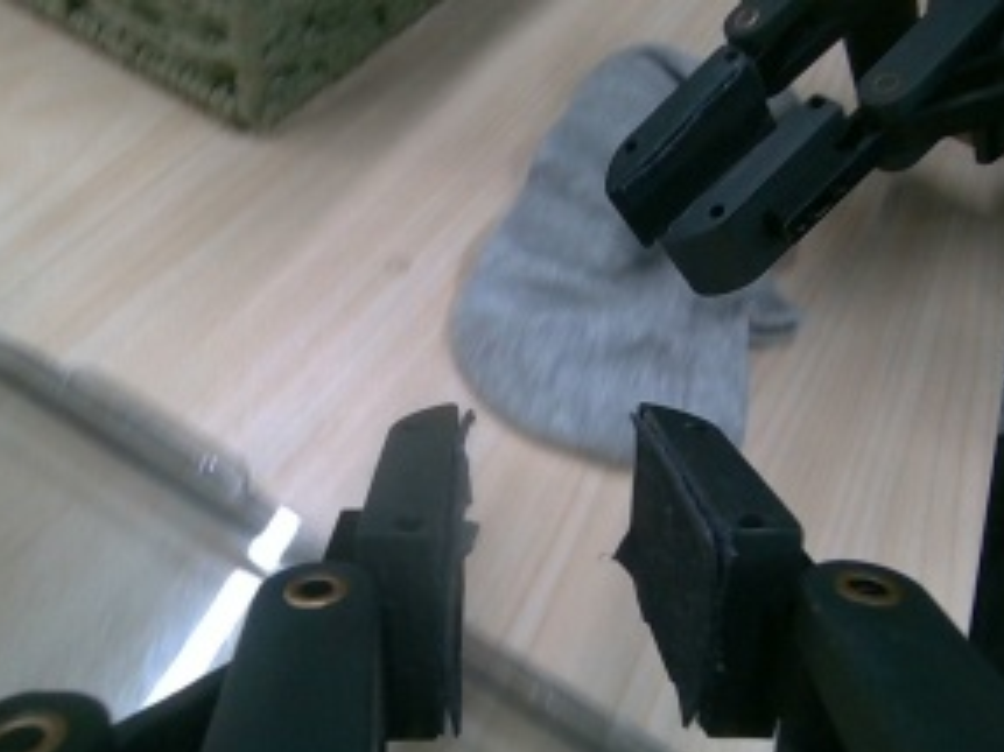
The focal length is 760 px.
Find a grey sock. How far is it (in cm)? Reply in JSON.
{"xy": [585, 337], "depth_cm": 16.6}
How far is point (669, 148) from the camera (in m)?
0.16
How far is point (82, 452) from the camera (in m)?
0.14
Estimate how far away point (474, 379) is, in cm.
16.9
